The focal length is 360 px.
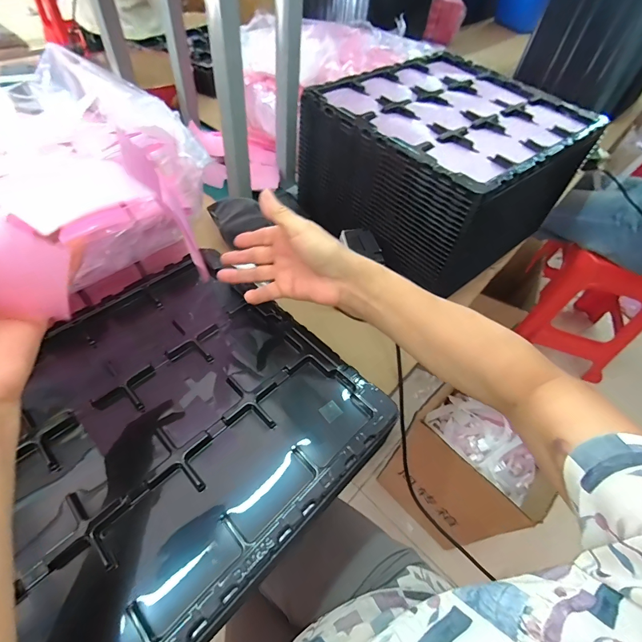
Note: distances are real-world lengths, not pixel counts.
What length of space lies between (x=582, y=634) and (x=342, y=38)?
83.2 centimetres

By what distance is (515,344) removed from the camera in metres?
0.342

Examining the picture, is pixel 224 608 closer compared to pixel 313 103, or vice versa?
pixel 224 608

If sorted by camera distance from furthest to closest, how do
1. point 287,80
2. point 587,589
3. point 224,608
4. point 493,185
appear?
point 287,80 > point 493,185 > point 224,608 > point 587,589

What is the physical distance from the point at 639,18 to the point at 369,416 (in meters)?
1.454

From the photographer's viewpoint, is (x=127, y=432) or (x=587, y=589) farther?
(x=127, y=432)

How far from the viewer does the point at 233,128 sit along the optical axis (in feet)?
1.811

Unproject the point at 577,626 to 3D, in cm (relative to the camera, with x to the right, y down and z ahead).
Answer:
(15.0, 17.9, 20.8)

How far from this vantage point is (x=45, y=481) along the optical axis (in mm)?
400

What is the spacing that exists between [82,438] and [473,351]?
1.561ft

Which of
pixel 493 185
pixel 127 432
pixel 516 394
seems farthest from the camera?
pixel 127 432

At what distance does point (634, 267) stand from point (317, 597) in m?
1.210

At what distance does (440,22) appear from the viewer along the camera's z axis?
146.4cm

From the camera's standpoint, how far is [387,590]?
42.6 centimetres

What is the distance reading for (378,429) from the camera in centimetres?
35.9

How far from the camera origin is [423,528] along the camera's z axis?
999 mm

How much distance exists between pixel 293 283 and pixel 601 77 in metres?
1.425

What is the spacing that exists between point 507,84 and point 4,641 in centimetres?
88.7

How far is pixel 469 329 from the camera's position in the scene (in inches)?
13.66

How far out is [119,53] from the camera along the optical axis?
2.132 ft

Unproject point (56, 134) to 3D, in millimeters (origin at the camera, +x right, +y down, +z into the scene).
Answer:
(-368, -259, 494)

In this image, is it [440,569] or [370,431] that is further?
[440,569]

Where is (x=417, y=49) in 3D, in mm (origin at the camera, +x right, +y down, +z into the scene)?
(226, -637, 837)
